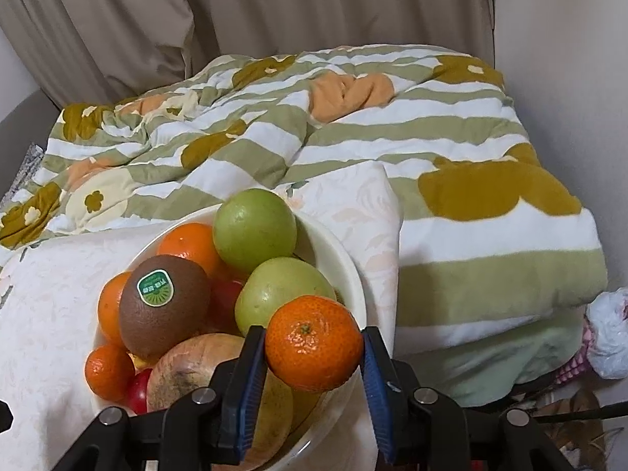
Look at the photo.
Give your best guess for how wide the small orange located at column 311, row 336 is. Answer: Approximately 3.4 cm
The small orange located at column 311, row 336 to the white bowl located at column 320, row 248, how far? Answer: Approximately 10.1 cm
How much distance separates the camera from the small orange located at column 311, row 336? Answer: Approximately 10.1 cm
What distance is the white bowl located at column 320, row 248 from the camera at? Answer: Approximately 19.8 cm
